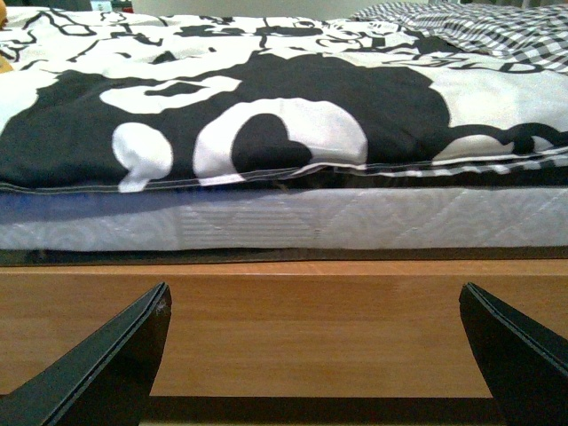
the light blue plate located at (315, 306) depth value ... No light blue plate visible.
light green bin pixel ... Not in this picture.
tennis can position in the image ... Not visible.
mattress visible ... Yes.
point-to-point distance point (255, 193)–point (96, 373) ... 7.3 inches.
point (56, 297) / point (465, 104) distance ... 13.2 inches.
